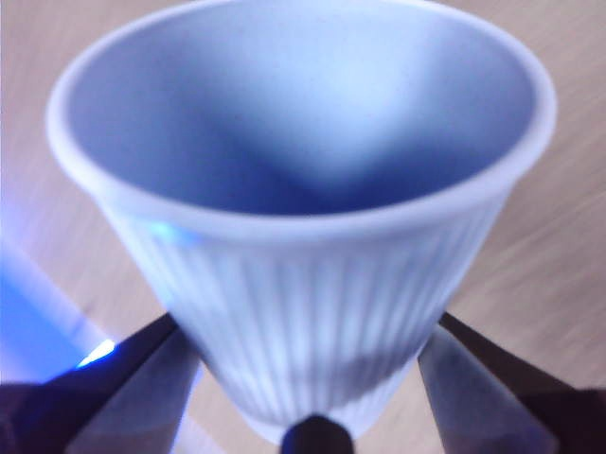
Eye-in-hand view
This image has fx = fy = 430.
* **the point at (396, 167)/the point at (566, 421) closer to camera:** The point at (566, 421).
* **viewer distance to the point at (97, 297):** 20.0cm.
* **camera distance difference the point at (472, 339) vs the point at (194, 250):** 4.9cm.
* **camera range to the point at (540, 38):** 20.6cm.
* **the point at (92, 423) depth (from camera):** 8.7cm.
